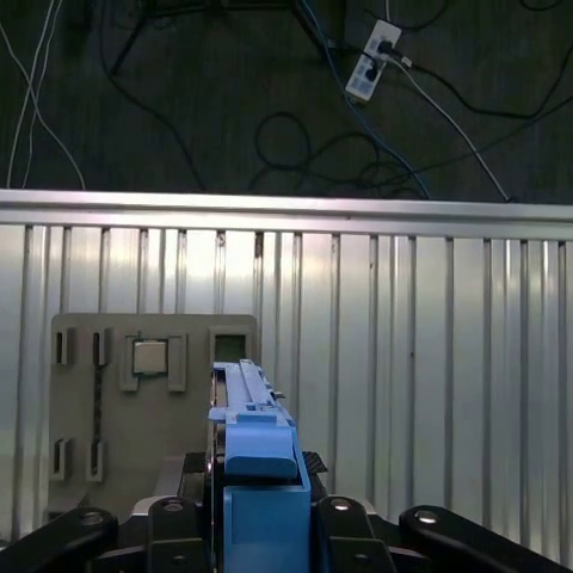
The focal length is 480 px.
Is the small square processor chip too wide to be grasped by fingers that can open only to 2 cm?
(a) No (b) Yes
Answer: (b) Yes
In camera terms, the target is the small square processor chip near (151,356): what left/right, up/down and forward/back move should the grey fixture tray near (84,395) make to get there?
(a) left 6.8 cm, then down 4.1 cm, then back 0.6 cm (b) right 6.8 cm, then down 4.1 cm, then back 0.6 cm (c) left 6.8 cm, then up 4.1 cm, then back 0.6 cm (d) right 6.8 cm, then up 4.1 cm, then back 0.6 cm
Answer: (d) right 6.8 cm, then up 4.1 cm, then back 0.6 cm
